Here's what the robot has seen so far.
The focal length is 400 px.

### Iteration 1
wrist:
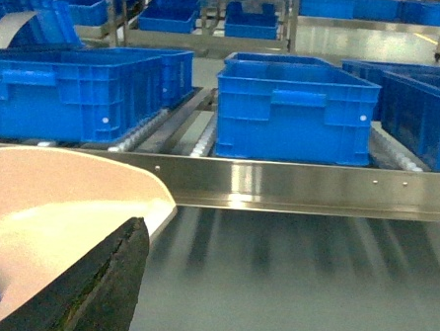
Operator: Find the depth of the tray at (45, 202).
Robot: 14.3 inches

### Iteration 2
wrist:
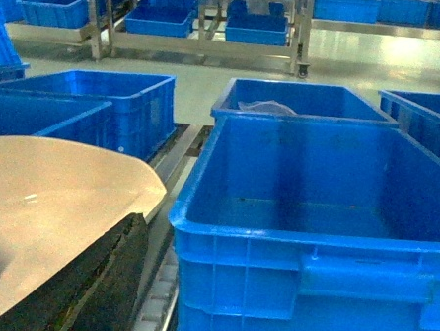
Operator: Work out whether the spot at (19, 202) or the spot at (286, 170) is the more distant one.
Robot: the spot at (286, 170)
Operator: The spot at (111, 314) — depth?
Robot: 3.5 inches
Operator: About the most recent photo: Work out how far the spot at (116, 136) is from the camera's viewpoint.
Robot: 32.8 inches
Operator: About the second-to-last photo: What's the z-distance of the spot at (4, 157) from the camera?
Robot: 14.2 inches
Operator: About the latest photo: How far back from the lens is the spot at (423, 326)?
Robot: 12.8 inches
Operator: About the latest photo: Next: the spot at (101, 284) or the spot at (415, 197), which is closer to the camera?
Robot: the spot at (101, 284)
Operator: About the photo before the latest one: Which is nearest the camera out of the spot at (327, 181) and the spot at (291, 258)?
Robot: the spot at (327, 181)
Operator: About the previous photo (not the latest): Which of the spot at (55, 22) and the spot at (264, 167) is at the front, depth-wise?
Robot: the spot at (264, 167)
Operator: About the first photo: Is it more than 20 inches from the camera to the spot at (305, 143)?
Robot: yes
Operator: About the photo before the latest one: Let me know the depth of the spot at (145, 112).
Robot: 43.9 inches
